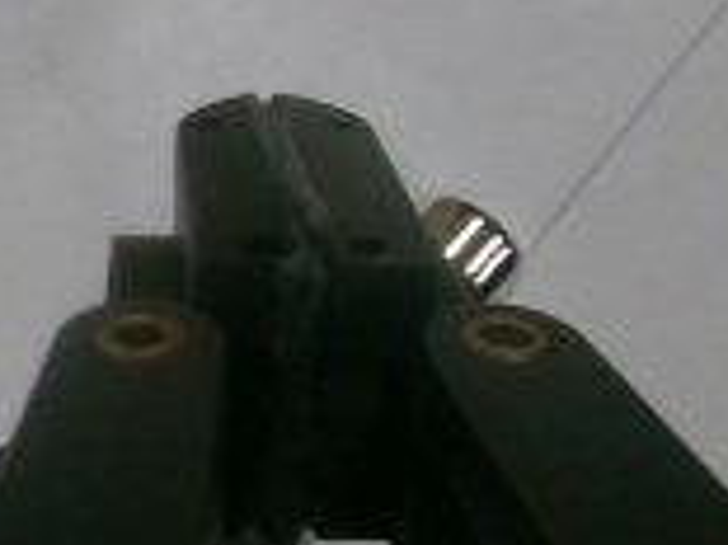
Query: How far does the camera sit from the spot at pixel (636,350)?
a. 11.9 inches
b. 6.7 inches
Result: b. 6.7 inches
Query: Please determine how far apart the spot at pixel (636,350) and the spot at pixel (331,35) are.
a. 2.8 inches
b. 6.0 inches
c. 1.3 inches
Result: a. 2.8 inches
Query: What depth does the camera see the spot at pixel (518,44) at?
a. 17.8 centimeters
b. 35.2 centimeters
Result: a. 17.8 centimeters
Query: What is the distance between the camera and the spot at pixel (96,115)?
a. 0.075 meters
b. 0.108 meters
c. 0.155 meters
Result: c. 0.155 meters
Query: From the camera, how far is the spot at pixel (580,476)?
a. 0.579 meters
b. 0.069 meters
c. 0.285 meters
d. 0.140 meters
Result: b. 0.069 meters
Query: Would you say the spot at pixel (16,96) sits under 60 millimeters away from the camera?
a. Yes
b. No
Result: b. No
